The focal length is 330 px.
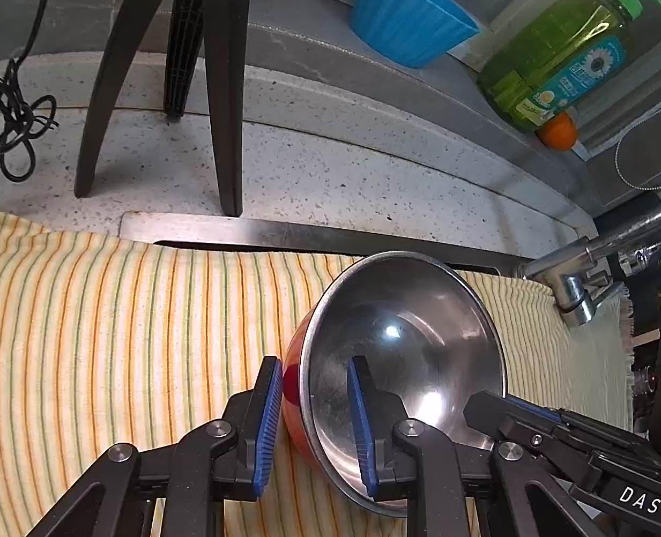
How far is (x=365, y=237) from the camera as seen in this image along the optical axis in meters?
0.256

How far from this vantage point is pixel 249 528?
0.381 ft

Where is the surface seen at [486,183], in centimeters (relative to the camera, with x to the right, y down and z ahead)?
(20.1, -11.0, 38.1)

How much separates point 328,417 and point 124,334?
0.103 meters

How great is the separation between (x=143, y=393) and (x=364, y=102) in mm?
263

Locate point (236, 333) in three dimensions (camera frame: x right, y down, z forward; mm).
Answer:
(-46, 32, 155)

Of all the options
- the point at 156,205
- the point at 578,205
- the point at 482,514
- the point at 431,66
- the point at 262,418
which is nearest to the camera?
the point at 482,514

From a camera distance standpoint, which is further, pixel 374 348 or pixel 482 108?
pixel 482 108

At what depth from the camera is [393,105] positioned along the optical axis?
0.266 metres

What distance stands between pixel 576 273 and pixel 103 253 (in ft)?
1.364

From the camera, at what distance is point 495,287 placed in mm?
269

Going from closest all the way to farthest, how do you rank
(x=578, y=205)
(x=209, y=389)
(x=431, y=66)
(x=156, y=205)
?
(x=209, y=389)
(x=156, y=205)
(x=431, y=66)
(x=578, y=205)

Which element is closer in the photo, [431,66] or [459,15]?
[459,15]

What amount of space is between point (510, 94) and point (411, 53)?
14.2 cm

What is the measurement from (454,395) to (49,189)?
28.2 centimetres

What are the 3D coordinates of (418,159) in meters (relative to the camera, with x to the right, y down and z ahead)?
(0.093, -0.115, 0.326)

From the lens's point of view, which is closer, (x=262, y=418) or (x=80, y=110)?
(x=262, y=418)

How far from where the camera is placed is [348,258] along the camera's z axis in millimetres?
216

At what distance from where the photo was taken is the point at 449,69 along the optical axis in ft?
0.976

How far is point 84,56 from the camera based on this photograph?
0.150 metres

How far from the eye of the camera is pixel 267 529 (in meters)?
0.119

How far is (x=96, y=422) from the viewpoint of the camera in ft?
0.351

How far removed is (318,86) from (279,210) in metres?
0.108
